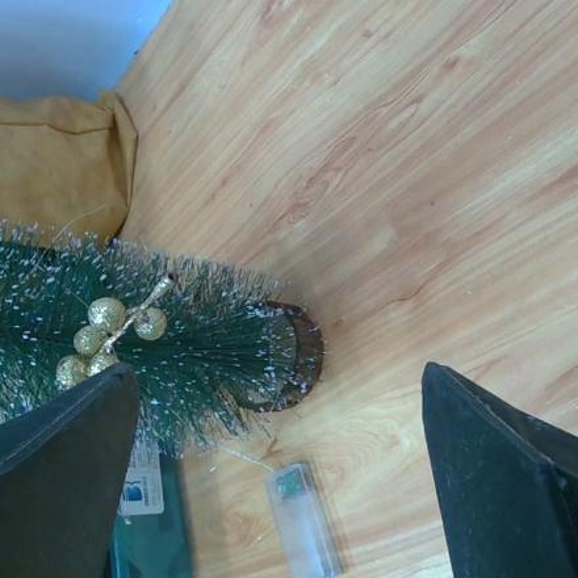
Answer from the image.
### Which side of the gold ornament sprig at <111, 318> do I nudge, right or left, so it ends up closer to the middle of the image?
left

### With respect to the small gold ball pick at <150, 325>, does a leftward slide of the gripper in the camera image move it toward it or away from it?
toward it

